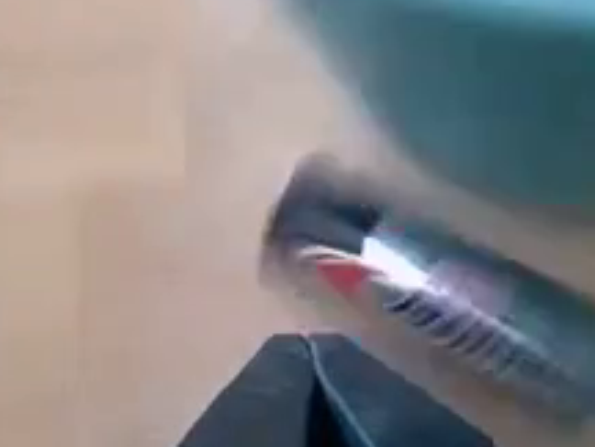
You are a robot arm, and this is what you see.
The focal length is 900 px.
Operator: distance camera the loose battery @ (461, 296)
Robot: Roughly 11.3 cm from the viewpoint.
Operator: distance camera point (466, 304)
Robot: Roughly 11.3 cm from the viewpoint.
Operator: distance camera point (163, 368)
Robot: Roughly 12.6 cm from the viewpoint.
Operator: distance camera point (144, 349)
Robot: Roughly 12.7 cm from the viewpoint.
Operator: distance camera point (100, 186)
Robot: Roughly 13.5 cm from the viewpoint.
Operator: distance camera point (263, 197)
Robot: Roughly 13.1 cm from the viewpoint.
